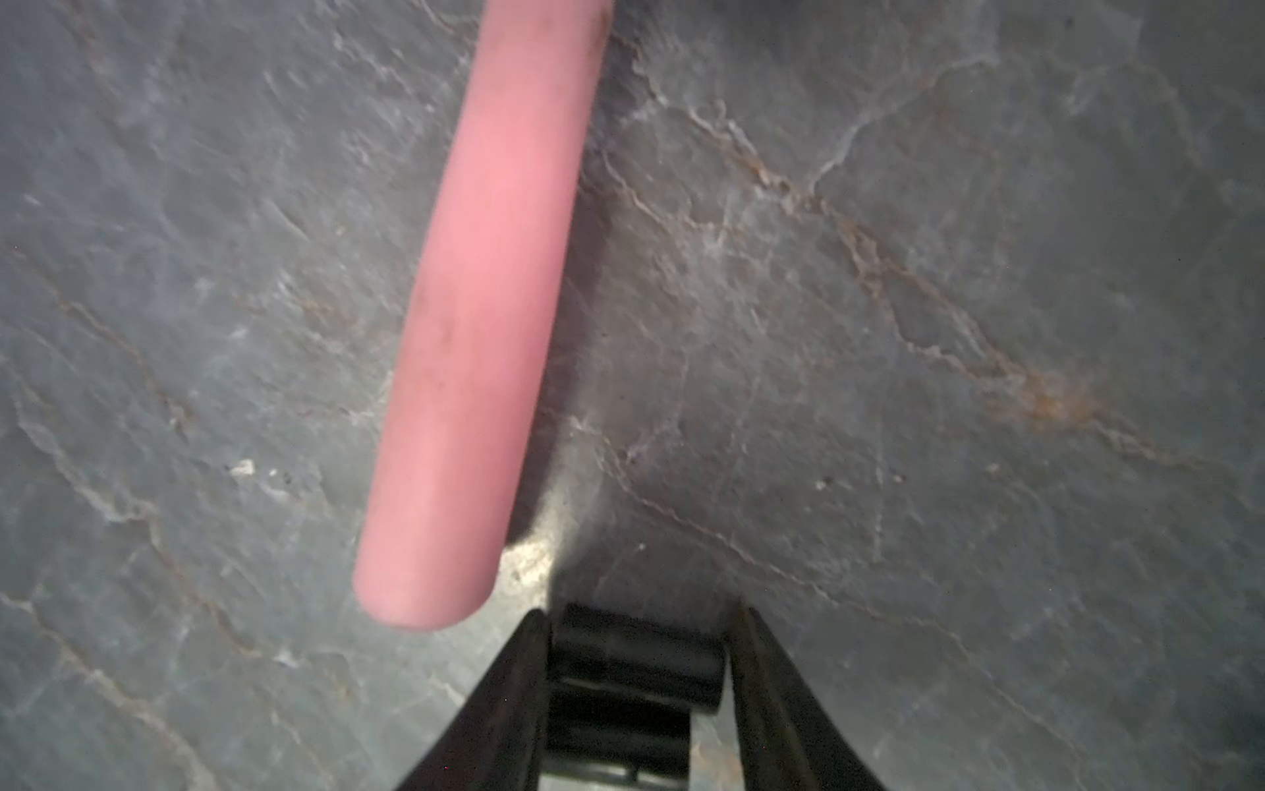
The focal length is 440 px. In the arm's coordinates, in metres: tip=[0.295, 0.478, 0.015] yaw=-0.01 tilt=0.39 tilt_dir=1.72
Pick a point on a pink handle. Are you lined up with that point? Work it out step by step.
Pink handle: at (489, 278)
Where the gripper would land: (638, 637)
Error right in the image ~ -0.022 m
Error up in the image ~ 0.068 m
Image right, in the arm's axes = (cos(yaw), sin(yaw)) = (cos(-0.01), sin(-0.01)) = (1.000, -0.010)
Image up, in the arm's axes = (-sin(yaw), cos(yaw)) = (0.010, 1.000)
Move = error right * image right + error up * image up = -0.022 * (1.000, -0.010) + 0.068 * (0.010, 1.000) = (-0.021, 0.068) m
New position = tip + move = (0.295, 0.478) + (-0.021, 0.068) = (0.274, 0.546) m
Distance to move = sqrt((-0.021)**2 + 0.068**2) = 0.071 m
Lined up (within 0.02 m)? 0.071 >= 0.02, so no
